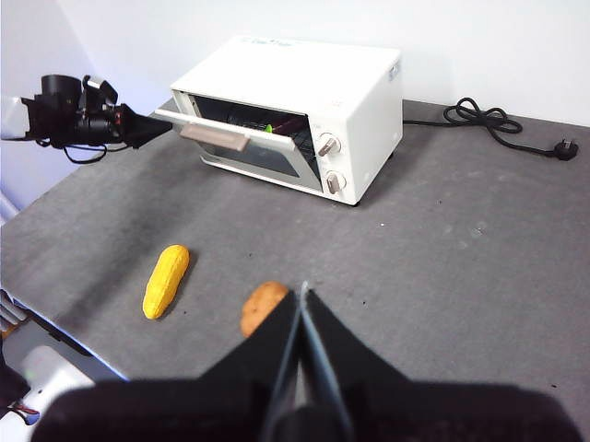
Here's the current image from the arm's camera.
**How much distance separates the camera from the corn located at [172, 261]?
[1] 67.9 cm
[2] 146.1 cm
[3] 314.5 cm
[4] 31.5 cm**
[1]

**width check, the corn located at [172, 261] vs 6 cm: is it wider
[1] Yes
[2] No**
[2]

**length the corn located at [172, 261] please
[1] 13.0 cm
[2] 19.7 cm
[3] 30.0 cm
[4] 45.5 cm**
[1]

